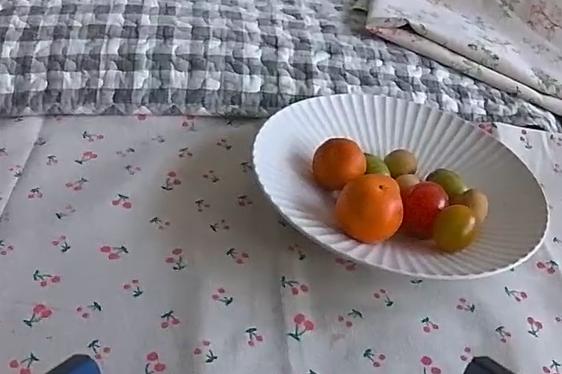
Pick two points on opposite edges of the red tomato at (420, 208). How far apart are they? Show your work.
True size ~ 4.1 cm
Opposite edges: (407, 234), (434, 182)
Size in pixels = sqrt((434 - 407)**2 + (234 - 182)**2) = 59 px
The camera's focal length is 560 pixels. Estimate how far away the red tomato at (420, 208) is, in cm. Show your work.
Depth = focal length * true size / size in pixels = 560 * 4.1 / 59 = 38.9 cm
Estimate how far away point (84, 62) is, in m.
0.450
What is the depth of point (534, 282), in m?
0.372
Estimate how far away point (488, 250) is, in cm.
35.1
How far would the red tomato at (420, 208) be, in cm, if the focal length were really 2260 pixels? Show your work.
Depth = focal length * true size / size in pixels = 2260 * 4.1 / 59 = 157.1 cm
